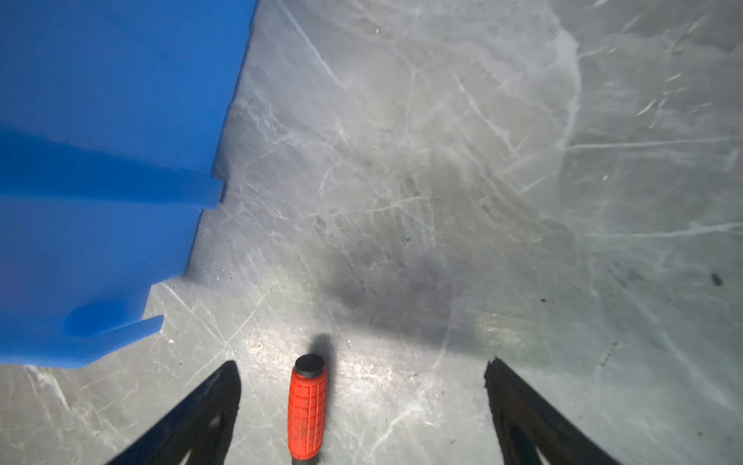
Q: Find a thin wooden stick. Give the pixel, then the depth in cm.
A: not in the image
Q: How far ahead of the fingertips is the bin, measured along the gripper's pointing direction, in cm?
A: 2.0
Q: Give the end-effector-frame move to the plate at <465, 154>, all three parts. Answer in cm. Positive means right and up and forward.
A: not in this picture
